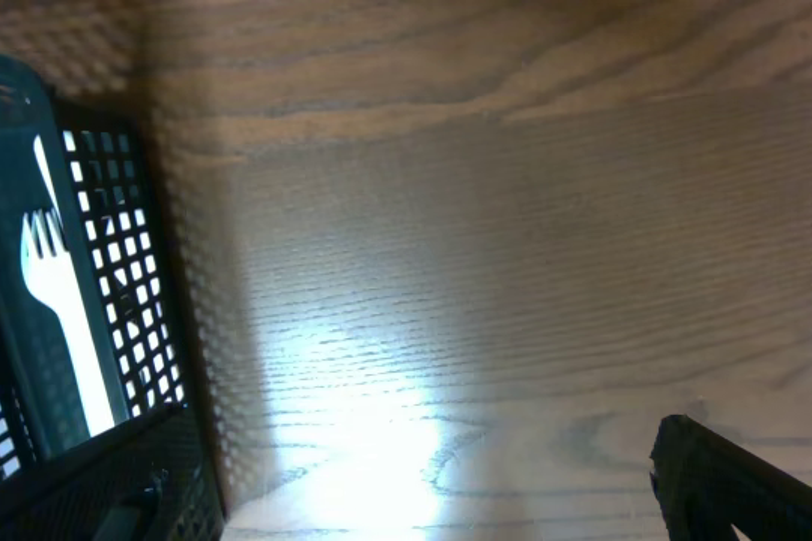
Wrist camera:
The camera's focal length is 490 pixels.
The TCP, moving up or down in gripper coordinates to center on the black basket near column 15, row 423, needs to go 4.9 in down.
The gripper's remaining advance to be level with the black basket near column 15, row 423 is 5.6 in.
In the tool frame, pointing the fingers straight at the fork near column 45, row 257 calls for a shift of 8.0 in left and 1.2 in down.
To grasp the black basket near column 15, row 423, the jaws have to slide left.
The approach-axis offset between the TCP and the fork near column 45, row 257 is 6.5 in.
